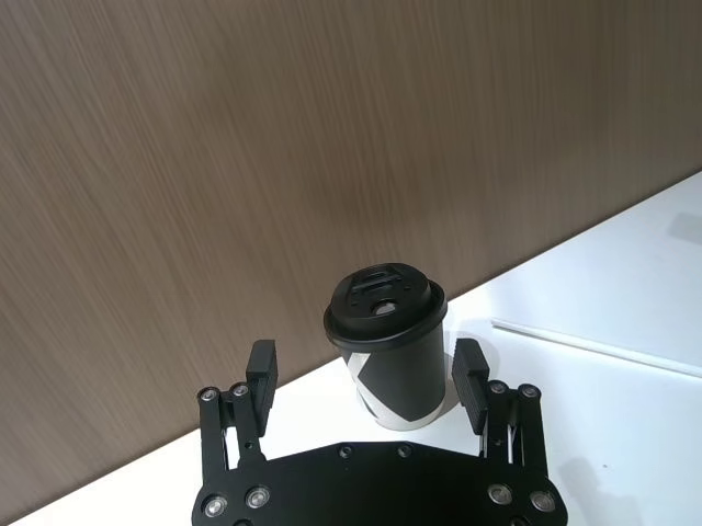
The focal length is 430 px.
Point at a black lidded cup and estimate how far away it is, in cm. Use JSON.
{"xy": [395, 362], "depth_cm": 28.7}
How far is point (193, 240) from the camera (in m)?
0.34
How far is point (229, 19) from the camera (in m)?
0.31
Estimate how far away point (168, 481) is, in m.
0.35
